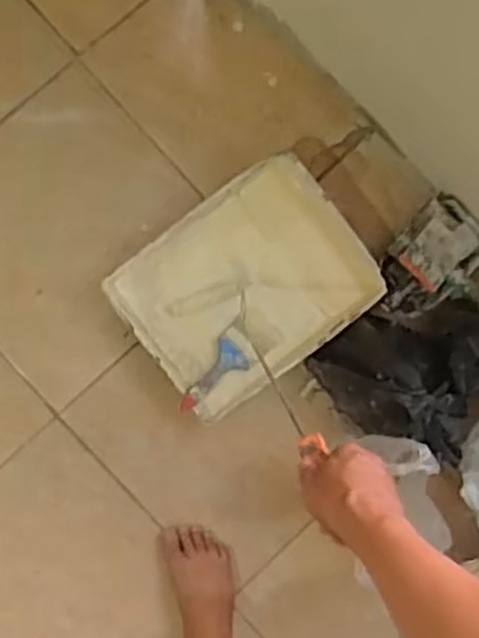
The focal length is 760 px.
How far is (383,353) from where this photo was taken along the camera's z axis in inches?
43.21

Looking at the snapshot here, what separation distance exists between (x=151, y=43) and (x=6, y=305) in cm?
48.7

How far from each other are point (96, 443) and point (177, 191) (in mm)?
421

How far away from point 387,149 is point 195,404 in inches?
20.73

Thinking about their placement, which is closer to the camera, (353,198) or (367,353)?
(367,353)

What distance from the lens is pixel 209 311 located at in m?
1.170

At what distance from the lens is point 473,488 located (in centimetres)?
108.8

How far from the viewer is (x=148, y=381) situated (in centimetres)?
120.1

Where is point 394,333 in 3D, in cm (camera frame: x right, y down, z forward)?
(22.3, 2.1, 109.1)

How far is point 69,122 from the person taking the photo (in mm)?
1213

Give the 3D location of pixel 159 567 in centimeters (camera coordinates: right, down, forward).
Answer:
(-12.4, 38.6, 118.8)

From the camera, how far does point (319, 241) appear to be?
3.941 ft

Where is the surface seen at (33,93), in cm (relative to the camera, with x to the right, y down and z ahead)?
(-33.1, -36.4, 121.0)

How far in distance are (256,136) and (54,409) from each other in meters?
0.546

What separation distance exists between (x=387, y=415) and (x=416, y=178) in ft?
1.375

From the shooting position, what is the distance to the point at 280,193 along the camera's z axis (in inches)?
47.30

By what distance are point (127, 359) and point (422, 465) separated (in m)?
0.514

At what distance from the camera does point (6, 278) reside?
46.66 inches

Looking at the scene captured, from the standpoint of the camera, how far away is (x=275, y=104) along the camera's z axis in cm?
125.5
